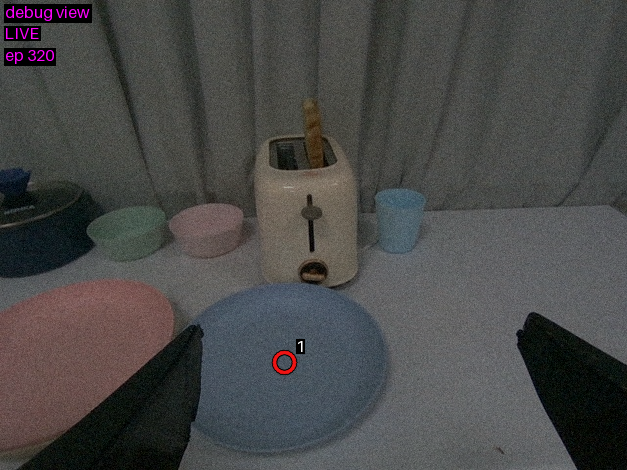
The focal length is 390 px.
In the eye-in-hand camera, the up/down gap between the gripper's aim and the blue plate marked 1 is 26.2 centimeters down.
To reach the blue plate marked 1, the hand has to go left.
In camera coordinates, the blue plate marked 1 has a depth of 42.8 centimeters.
